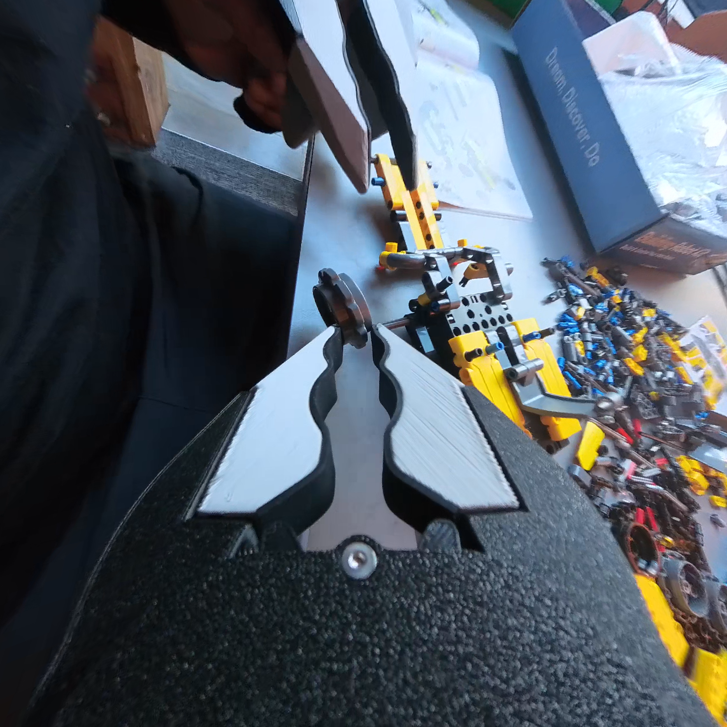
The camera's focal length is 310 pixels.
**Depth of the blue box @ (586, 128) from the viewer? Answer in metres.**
0.312 m

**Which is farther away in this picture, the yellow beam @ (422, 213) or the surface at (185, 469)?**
the yellow beam @ (422, 213)

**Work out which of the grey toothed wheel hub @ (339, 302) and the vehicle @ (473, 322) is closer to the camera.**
the grey toothed wheel hub

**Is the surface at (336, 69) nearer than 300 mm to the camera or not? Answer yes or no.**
yes

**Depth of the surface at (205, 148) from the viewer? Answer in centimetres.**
96.5 cm

